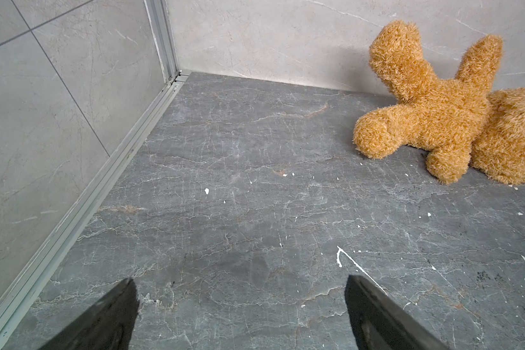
To bring the fingertips to the brown teddy bear at (438, 117), the gripper must move 12.2 inches right, 0.3 inches up and 10.9 inches forward.
